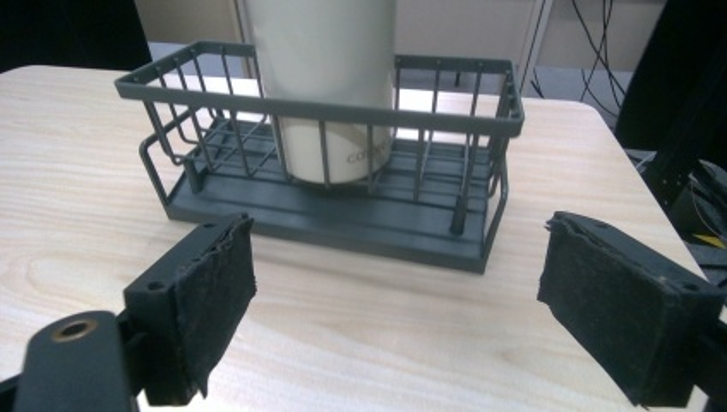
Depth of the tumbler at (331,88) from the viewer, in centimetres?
20cm

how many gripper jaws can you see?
there are two gripper jaws in view.

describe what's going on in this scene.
a dark wire rack with a solid base tray sits on a light wood-grain table, holding a pale cylindrical container whose top is out of frame. two black gripper jaws reach in from the lower left and right. behind the table there are some loose cables and dark shapes.

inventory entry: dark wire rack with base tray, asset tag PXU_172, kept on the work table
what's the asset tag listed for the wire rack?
the asset tag listed is PXU_172.

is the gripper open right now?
yes, its two jaws are spread apart.

